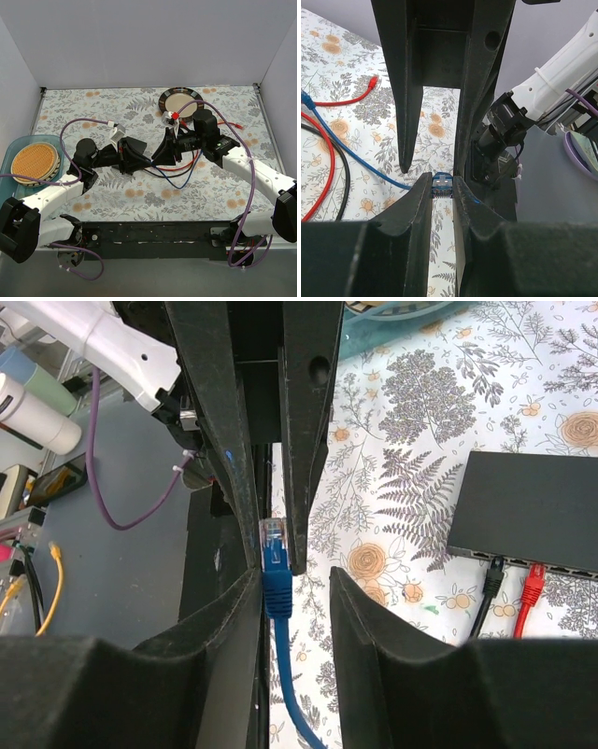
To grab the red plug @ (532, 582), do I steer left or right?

right

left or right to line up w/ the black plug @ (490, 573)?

right

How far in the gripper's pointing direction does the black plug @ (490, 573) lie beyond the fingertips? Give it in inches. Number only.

3.5

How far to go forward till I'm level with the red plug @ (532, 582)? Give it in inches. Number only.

2.9

